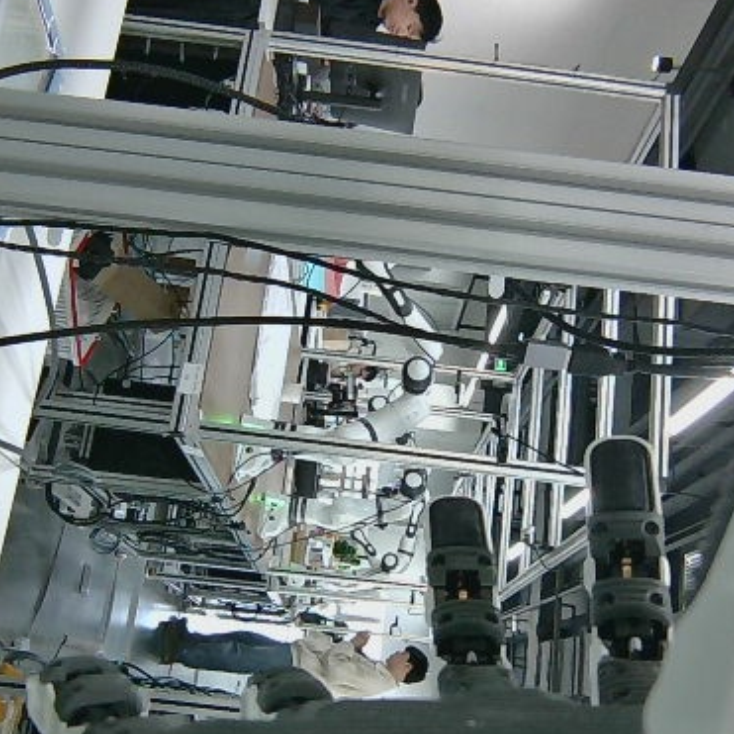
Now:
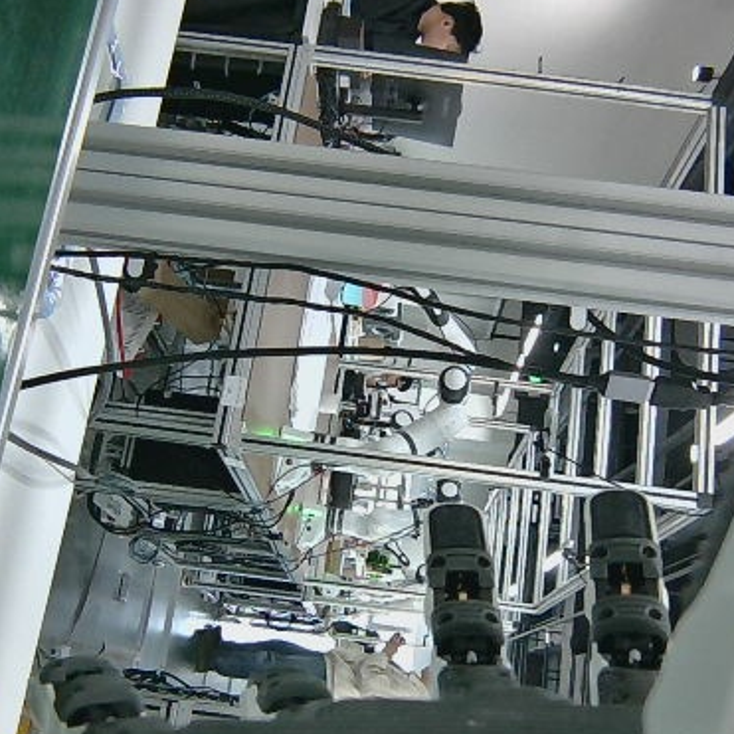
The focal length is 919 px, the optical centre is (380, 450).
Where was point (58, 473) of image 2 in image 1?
[3, 457]
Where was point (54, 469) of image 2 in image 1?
out of view
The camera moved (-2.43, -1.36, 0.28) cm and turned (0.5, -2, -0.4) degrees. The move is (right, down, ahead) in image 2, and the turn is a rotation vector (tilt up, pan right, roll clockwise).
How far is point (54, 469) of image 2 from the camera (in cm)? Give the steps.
Match in image 1: out of view, so can't triangulate
Depth by eye: about 112.3 cm
